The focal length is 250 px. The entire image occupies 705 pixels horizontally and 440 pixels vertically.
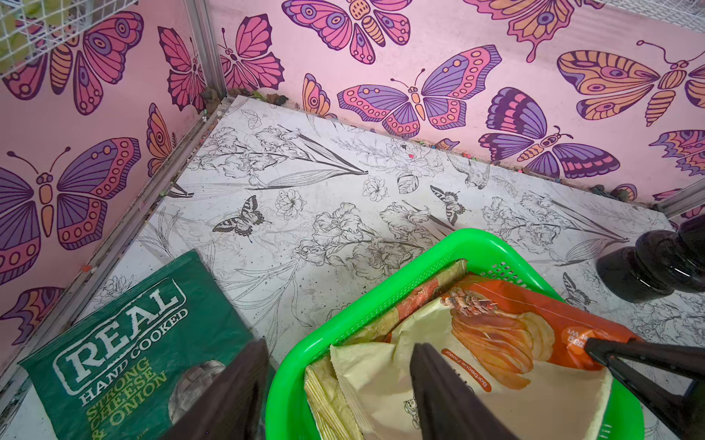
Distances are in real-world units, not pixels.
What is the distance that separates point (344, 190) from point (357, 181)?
38 mm

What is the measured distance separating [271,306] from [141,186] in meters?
0.339

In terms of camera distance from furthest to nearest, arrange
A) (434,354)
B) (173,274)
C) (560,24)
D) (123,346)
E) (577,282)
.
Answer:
(577,282) > (560,24) > (173,274) > (123,346) > (434,354)

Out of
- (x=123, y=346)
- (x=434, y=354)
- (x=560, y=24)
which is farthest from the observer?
(x=560, y=24)

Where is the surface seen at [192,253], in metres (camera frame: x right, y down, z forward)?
(-0.221, 0.053, 0.368)

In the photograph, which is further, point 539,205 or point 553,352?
point 539,205

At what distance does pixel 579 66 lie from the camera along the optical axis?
453 mm

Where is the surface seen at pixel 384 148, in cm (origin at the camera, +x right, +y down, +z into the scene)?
(9.9, -14.5, 57.0)

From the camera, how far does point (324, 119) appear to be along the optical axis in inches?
23.28

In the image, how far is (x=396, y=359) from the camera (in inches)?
10.80

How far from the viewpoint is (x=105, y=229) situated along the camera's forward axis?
405 millimetres

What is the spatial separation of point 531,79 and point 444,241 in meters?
0.386

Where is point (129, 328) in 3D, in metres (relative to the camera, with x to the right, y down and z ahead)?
(-0.260, 0.130, 0.304)

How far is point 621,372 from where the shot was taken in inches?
7.73

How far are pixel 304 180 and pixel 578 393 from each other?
440mm

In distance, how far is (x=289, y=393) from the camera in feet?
0.759

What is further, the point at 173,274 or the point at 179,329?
the point at 173,274

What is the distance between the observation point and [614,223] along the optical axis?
56.7cm

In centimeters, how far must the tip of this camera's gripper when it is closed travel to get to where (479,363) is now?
23.6

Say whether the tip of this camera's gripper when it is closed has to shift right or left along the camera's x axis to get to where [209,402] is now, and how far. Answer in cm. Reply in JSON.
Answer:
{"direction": "left", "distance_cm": 3.5}

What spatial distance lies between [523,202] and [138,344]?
718 millimetres

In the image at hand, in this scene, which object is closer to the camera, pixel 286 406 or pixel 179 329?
pixel 286 406

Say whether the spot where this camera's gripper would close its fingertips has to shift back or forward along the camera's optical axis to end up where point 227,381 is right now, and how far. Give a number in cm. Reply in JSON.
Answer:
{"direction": "back", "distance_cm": 2.3}

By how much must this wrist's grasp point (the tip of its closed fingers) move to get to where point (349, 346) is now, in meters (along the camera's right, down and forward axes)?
(0.009, 0.084, 0.175)

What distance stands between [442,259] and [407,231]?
12.3 centimetres

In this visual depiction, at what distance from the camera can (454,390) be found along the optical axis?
2.73 inches

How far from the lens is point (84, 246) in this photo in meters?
0.376
